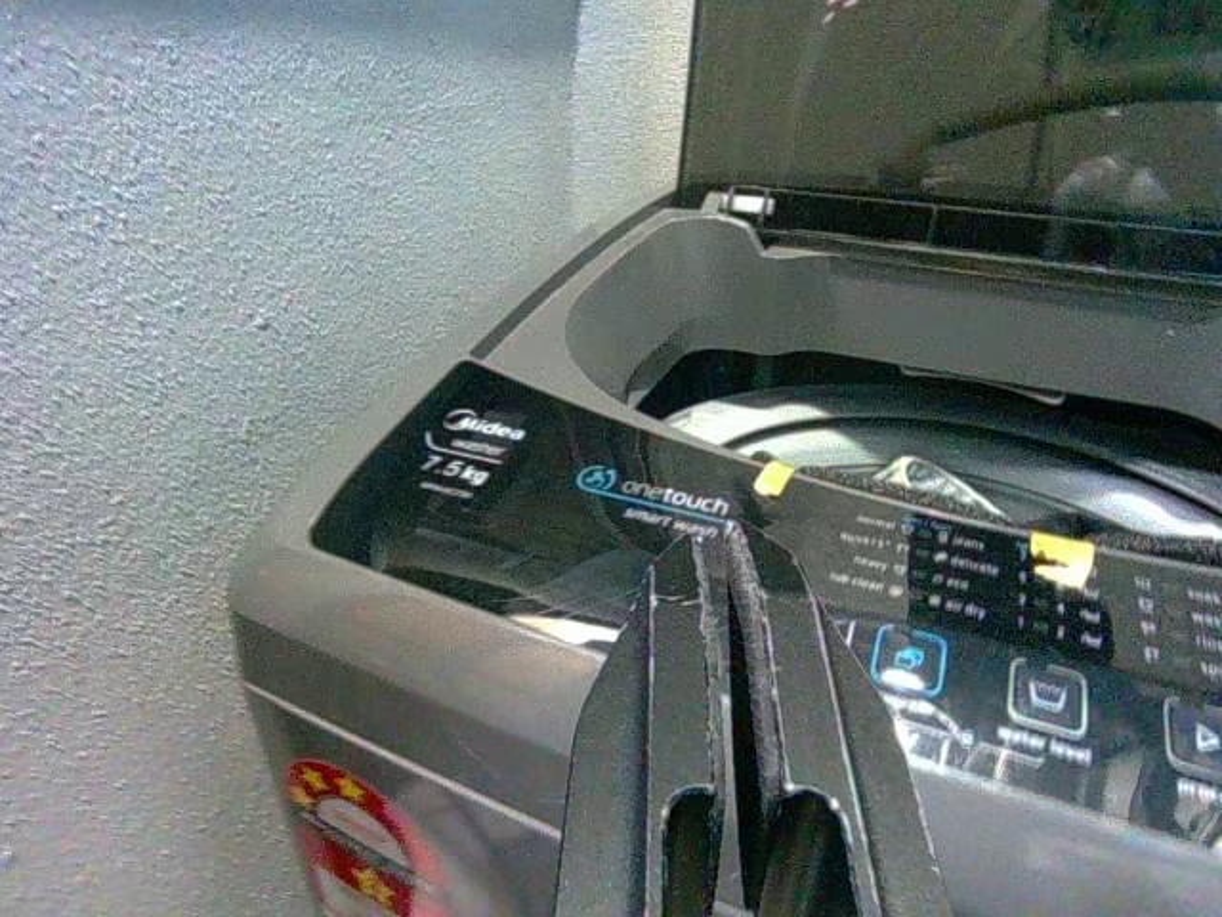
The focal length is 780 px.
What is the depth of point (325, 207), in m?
0.42
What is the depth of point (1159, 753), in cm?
17.0
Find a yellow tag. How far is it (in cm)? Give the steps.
Pixel: (1062, 562)
Edges: (1032, 555), (1092, 567)
Span in the image = sqrt((1092 - 1032)^2 + (567 - 555)^2) = 61 px
Real span ≈ 1.6 cm
Depth = focal length * real span / span in the image = 780 * 1.6 / 61 = 20.5 cm
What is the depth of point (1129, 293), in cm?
43.4
